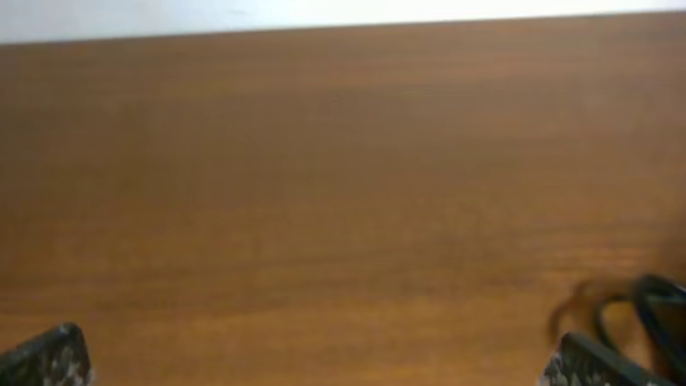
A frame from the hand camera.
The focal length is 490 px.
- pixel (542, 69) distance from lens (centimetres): 58.6
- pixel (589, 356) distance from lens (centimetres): 8.8
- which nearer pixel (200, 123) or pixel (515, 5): pixel (200, 123)
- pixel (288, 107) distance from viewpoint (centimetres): 52.5
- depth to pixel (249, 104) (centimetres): 52.6
